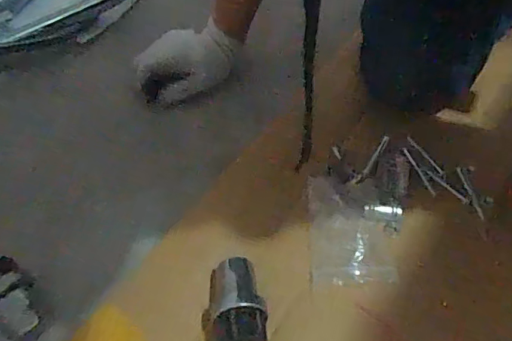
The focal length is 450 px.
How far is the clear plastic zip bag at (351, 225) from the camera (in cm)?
39.1
